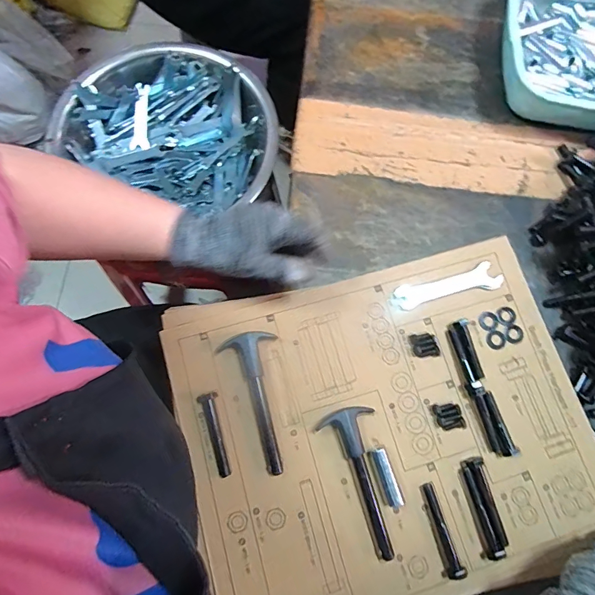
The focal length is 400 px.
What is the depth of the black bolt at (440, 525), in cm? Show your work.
Edge pixels: (421, 486), (459, 580)
True size ≈ 9.0 cm
Apparent size = sqrt((459 - 421)^2 + (580 - 486)^2) = 101 px
Distance from the camera = focal length * true size / apparent size = 400 * 9.0 / 101 = 35.6 cm
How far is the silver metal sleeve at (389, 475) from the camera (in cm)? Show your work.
Edge pixels: (376, 448), (398, 509)
True size ≈ 5.9 cm
Apparent size = sqrt((398 - 376)^2 + (509 - 448)^2) = 65 px
Distance from the camera = focal length * true size / apparent size = 400 * 5.9 / 65 = 36.3 cm
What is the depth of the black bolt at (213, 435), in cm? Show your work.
Edge pixels: (206, 393), (221, 478)
True size ≈ 7.9 cm
Apparent size = sqrt((221 - 206)^2 + (478 - 393)^2) = 86 px
Distance from the camera = focal length * true size / apparent size = 400 * 7.9 / 86 = 36.7 cm
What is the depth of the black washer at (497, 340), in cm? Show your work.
Edge pixels: (486, 340), (506, 340)
True size ≈ 2.1 cm
Apparent size = 506 - 486 = 20 px
Distance from the camera = focal length * true size / apparent size = 400 * 2.1 / 20 = 42.0 cm
